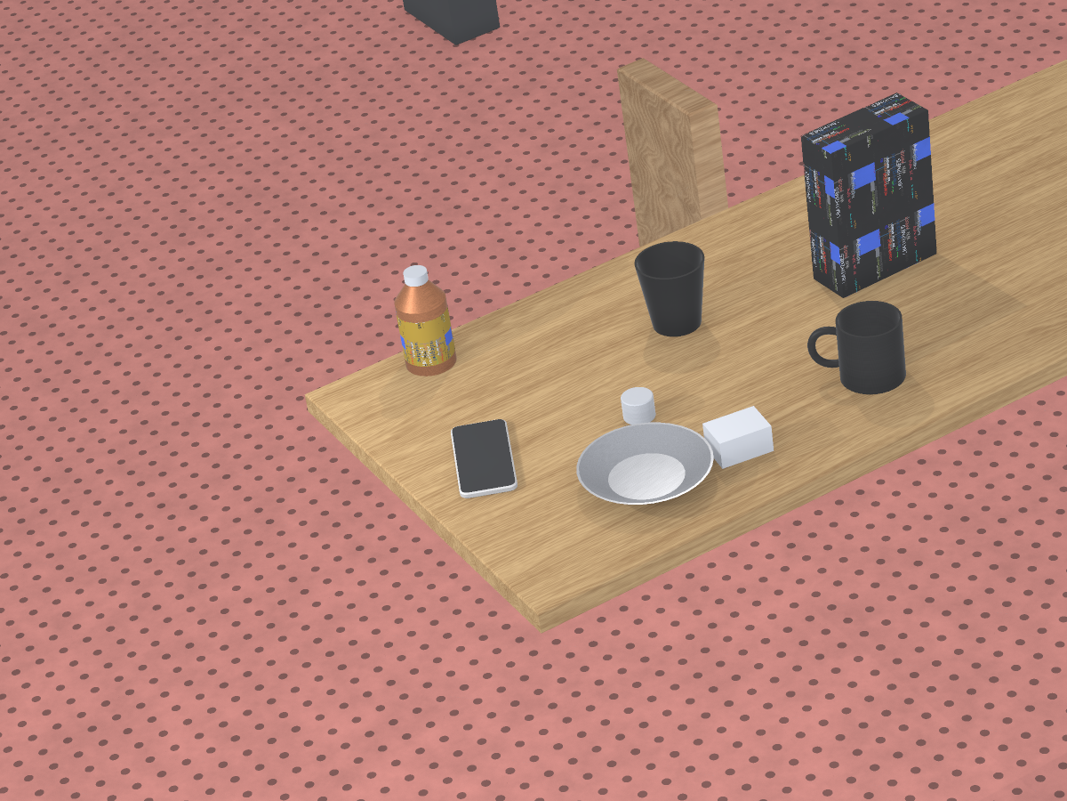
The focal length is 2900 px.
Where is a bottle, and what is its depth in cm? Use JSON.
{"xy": [424, 325], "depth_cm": 365.2}
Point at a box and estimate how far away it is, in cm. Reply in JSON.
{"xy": [870, 194], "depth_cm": 366.3}
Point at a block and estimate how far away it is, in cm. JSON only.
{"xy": [739, 437], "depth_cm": 343.7}
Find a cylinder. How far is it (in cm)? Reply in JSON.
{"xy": [637, 405], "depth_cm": 352.9}
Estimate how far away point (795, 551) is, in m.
4.811
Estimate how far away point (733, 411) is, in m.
3.545
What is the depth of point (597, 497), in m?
3.397
